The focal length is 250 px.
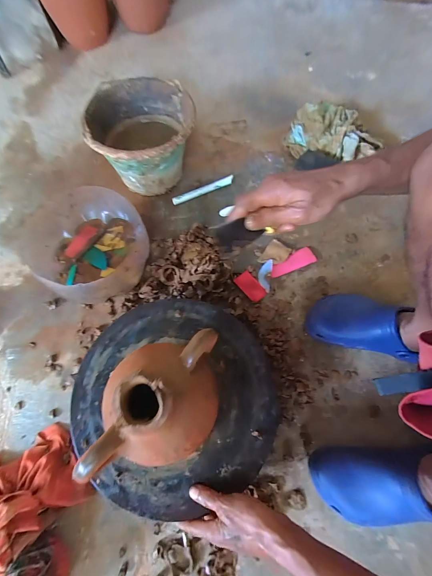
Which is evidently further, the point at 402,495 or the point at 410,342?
the point at 410,342

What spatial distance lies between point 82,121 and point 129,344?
50.0 centimetres

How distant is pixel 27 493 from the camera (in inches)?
14.82

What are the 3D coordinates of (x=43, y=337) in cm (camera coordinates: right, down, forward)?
(-38.2, 11.0, 52.8)

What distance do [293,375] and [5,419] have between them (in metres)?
0.580

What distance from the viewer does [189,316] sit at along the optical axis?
0.465 metres

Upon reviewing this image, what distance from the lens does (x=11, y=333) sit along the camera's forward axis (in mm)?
530

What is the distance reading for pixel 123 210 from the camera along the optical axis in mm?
587

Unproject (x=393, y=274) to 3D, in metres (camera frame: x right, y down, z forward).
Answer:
(0.386, -0.026, 0.596)

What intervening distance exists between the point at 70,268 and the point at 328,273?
0.587 m

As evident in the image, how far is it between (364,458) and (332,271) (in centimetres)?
36.8

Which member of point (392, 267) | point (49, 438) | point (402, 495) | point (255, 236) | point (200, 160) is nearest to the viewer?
point (255, 236)

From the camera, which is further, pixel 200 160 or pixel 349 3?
pixel 349 3

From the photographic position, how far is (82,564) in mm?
376

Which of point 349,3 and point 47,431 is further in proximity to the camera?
point 349,3

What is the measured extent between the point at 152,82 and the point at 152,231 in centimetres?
34.1

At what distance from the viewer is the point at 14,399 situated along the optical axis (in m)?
0.475

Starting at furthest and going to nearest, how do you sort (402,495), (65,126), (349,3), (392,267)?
(349,3)
(65,126)
(392,267)
(402,495)

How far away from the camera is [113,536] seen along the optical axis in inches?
15.64

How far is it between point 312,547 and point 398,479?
0.205m

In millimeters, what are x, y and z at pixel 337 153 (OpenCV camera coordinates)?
(297, -331, 685)

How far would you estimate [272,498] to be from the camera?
42.4 cm

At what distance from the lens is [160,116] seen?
0.683 meters
